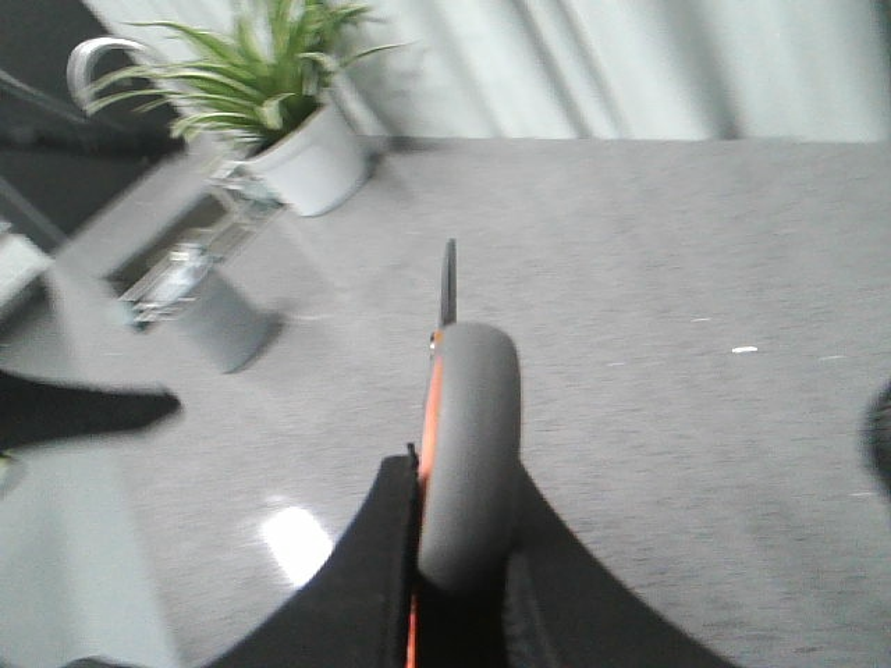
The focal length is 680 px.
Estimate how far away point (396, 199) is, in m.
0.994
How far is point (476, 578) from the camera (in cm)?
7.9
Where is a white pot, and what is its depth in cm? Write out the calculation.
Position in the image: (316, 166)
Edge pixels: (276, 194), (357, 136)
Size in the image = √((357 - 276)² + (194 - 136)²) = 100 px
True size ≈ 15.8 cm
Depth = focal length · true size / size in the image = 680 · 15.8 / 100 = 107.4 cm
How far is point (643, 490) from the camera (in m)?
0.426
